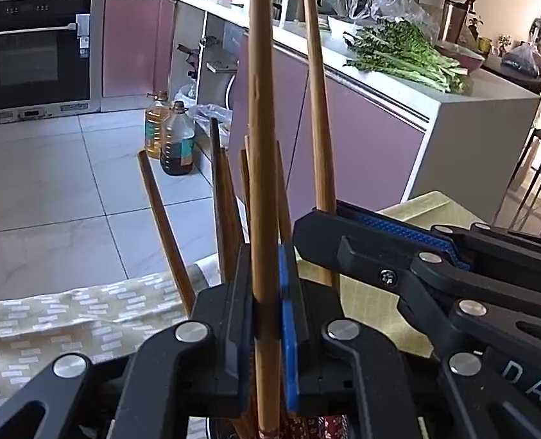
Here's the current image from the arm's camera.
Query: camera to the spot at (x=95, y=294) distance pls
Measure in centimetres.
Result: 32.5 cm
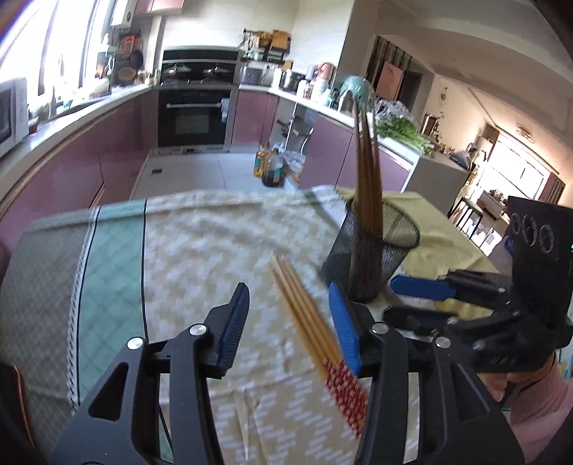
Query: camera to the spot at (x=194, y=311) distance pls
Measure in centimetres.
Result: 19.0 cm
